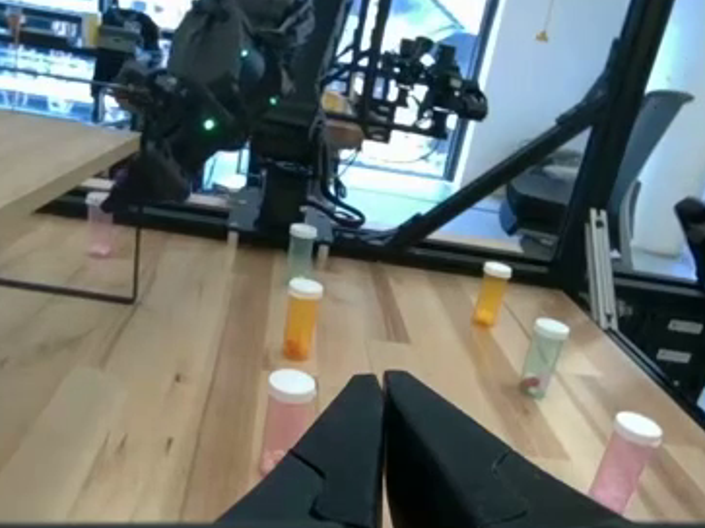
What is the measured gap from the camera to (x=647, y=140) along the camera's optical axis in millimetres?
2411

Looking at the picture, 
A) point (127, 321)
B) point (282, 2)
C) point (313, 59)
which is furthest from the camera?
point (313, 59)

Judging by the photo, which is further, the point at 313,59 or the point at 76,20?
the point at 76,20

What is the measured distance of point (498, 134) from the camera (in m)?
4.71

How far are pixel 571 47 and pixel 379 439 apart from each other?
4994 mm

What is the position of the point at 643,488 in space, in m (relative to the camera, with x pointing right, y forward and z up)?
(0.196, 0.425, -0.152)

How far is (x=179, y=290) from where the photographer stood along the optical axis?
1.921 feet

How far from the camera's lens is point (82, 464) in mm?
336

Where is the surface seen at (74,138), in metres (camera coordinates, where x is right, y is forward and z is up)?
(-0.196, 0.435, 0.088)

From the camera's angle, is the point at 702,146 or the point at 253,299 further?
the point at 702,146

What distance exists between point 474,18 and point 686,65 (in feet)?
4.66

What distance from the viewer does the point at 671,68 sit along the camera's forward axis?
3.83 meters

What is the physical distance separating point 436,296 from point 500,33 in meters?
4.27

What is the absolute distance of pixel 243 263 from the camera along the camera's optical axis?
2.245 feet

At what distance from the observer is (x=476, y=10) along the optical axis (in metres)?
4.50

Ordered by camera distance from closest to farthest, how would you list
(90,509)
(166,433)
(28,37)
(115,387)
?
1. (90,509)
2. (166,433)
3. (115,387)
4. (28,37)

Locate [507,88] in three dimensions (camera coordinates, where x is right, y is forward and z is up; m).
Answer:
(1.107, 4.626, 1.257)

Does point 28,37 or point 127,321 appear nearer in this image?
point 127,321

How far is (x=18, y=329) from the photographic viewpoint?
18.19 inches

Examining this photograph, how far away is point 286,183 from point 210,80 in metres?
0.25

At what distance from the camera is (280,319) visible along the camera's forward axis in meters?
0.57

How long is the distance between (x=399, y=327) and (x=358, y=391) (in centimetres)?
51.3

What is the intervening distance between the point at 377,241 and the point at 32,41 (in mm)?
4060
